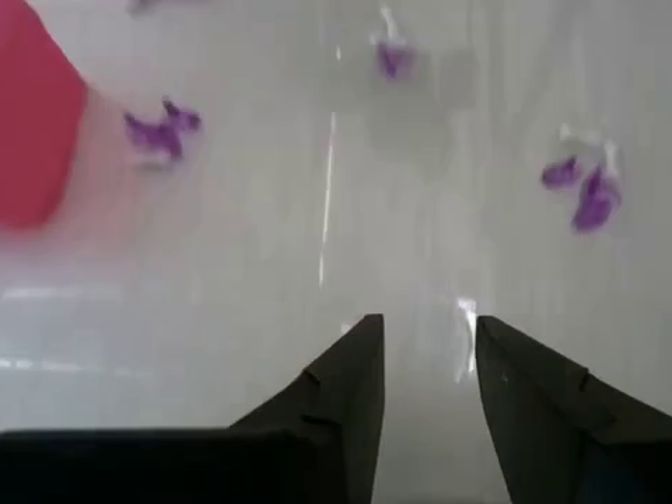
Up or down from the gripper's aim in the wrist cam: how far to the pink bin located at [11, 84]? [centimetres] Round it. up 6 cm
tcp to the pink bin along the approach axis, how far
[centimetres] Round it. 15 cm
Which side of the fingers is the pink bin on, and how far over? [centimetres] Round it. left 20 cm
